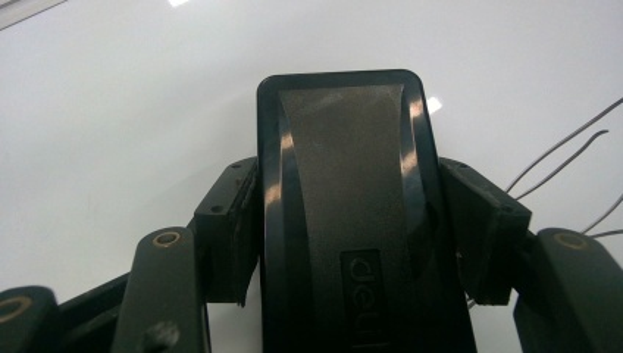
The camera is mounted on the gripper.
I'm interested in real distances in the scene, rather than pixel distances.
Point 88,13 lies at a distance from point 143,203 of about 92mm.
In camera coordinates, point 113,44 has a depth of 139mm.
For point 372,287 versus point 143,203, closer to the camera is point 372,287.
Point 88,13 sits 141mm from the camera.
